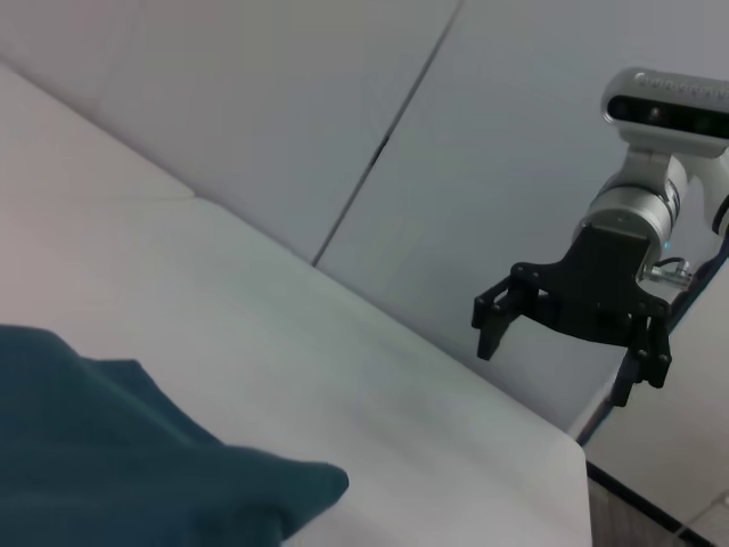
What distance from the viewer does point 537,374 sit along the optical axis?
2.718ft

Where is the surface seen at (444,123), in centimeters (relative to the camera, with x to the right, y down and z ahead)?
(10.0, -17.5, 79.3)

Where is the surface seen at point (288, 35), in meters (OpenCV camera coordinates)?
(-0.080, -0.284, 0.821)

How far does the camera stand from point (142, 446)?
39.5 cm

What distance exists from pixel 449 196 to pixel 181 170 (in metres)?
0.356

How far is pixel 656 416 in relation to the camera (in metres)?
2.417

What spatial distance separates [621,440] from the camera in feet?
8.117

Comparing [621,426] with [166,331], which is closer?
[166,331]

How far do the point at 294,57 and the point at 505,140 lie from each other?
26.7 cm

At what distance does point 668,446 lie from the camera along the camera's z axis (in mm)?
2430

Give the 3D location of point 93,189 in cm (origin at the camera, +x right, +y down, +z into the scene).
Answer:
(-26.6, -8.8, 70.8)

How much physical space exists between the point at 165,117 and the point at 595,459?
2141 millimetres

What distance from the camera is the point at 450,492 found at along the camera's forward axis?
54.0 centimetres

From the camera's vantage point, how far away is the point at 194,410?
45.3 centimetres

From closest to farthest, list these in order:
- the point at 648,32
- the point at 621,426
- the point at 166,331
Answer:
the point at 166,331
the point at 648,32
the point at 621,426

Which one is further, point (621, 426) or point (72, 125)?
point (621, 426)

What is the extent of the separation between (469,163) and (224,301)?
1.101 ft

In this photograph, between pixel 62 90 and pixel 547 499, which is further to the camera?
pixel 62 90

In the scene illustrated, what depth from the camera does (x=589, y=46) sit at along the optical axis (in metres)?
0.730

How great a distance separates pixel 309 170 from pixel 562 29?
0.327 metres

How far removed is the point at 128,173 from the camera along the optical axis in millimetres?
811

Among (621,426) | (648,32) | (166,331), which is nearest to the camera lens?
(166,331)

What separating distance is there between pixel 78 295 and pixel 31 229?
0.305 feet
